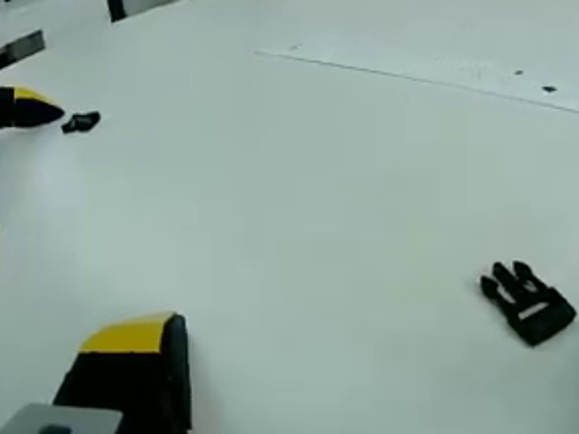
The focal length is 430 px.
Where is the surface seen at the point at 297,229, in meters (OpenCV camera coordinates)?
(0.003, 0.005, 0.167)

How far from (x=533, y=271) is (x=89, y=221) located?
0.192 meters

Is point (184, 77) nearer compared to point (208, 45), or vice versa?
point (184, 77)

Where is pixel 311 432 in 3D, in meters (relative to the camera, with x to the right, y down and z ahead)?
(0.002, 0.057, 0.102)

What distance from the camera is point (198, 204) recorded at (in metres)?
0.190

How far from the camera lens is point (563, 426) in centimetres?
8.3

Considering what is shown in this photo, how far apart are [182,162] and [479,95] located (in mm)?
178

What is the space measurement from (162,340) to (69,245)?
106 millimetres

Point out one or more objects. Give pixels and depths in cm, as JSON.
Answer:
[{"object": "white table", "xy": [366, 160], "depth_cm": 19.6}]

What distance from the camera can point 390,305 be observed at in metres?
0.130

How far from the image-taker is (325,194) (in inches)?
7.11

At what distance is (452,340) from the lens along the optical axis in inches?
4.50

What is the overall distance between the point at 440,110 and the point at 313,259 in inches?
5.09

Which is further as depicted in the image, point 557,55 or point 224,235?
point 557,55

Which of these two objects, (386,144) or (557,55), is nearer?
(386,144)

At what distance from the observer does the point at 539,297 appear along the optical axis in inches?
4.44

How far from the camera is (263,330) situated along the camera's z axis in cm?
13.2

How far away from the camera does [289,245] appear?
0.525 ft
